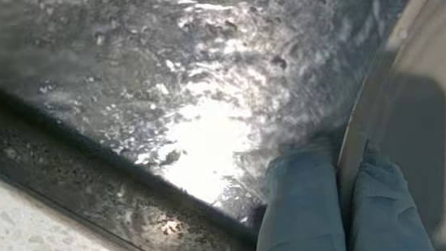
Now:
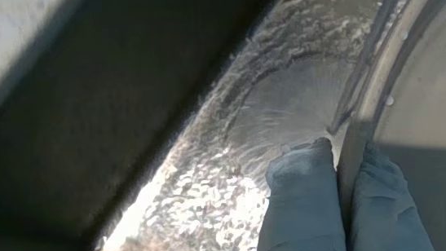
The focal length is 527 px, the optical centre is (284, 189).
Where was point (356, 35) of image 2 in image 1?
out of view
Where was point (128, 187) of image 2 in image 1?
out of view
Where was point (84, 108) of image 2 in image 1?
out of view
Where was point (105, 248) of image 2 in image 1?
out of view
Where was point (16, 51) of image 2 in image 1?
out of view
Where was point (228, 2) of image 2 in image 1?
out of view
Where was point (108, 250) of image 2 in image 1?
out of view
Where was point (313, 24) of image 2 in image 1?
out of view
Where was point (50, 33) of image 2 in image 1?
out of view
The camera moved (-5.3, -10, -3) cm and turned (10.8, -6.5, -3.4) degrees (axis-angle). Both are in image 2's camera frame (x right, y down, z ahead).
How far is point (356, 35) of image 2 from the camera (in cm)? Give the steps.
Match in image 1: out of view, so can't triangulate
Depth by eye ≈ 51.9 cm
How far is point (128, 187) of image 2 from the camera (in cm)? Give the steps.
Match in image 1: out of view, so can't triangulate
Depth by eye ≈ 47.4 cm
